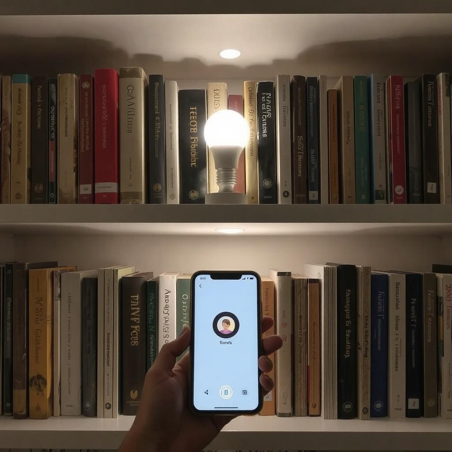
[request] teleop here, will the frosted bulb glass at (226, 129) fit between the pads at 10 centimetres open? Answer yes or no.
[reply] yes
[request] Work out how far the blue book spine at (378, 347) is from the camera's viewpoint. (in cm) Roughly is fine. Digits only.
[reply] 94
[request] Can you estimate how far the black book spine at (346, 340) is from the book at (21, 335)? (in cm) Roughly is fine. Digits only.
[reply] 45
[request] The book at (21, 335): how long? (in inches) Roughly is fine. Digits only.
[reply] 8
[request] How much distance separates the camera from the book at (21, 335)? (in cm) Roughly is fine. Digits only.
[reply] 94
